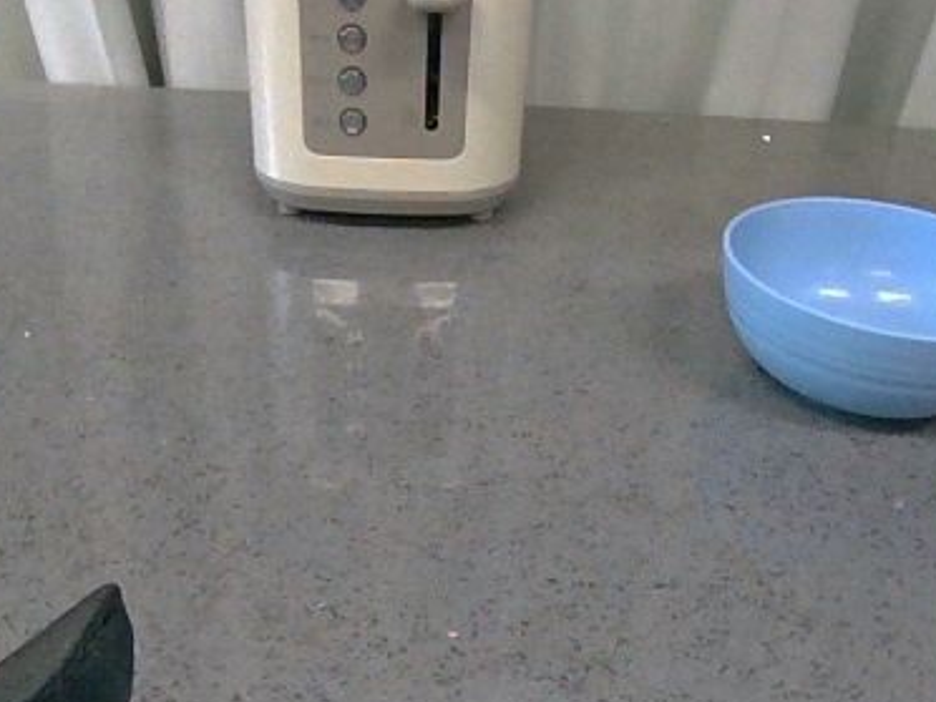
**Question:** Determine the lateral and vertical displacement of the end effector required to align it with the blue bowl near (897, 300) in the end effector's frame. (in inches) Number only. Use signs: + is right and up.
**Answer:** (+7.7, -4.5)

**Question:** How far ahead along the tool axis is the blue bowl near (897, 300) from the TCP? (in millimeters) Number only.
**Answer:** 341

